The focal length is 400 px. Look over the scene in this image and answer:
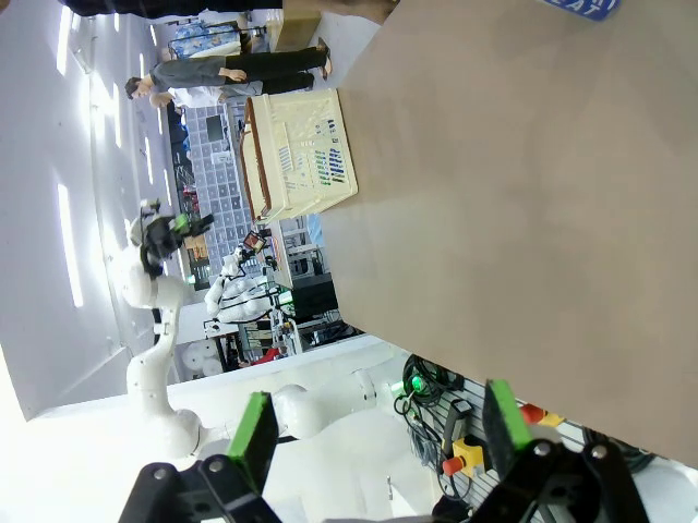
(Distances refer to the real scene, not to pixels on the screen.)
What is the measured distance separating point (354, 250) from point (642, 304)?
733 mm

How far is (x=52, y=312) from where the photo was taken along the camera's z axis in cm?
222.2

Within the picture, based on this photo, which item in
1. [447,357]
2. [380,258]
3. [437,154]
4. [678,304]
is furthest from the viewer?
[380,258]

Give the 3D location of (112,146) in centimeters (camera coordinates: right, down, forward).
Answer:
(-319.8, -164.7, 437.1)

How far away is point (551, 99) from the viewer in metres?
0.30

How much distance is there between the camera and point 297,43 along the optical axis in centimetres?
334.4

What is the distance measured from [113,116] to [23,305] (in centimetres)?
377.5

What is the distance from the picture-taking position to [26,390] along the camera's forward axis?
64.08 inches

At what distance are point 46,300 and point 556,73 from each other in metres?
3.02

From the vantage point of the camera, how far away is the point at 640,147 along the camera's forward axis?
0.23 m

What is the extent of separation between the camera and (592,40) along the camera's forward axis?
0.24 meters

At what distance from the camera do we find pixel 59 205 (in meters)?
2.65

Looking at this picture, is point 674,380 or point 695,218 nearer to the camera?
point 695,218

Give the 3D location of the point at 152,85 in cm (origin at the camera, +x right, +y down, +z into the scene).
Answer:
(-169.2, -155.2, 275.0)

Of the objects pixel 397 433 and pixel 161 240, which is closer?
pixel 161 240

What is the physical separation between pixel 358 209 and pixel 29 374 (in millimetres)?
2238

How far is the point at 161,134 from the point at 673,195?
702.4 cm

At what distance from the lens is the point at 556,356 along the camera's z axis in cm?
36.9

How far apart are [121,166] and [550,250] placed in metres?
5.67

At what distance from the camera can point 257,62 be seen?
2964 millimetres

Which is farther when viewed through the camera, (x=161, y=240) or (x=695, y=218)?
(x=161, y=240)

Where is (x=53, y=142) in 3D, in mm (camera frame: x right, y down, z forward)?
(-2621, -1124, 2604)

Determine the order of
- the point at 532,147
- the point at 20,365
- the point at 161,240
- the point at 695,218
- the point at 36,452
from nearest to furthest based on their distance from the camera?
the point at 695,218 < the point at 532,147 < the point at 161,240 < the point at 36,452 < the point at 20,365
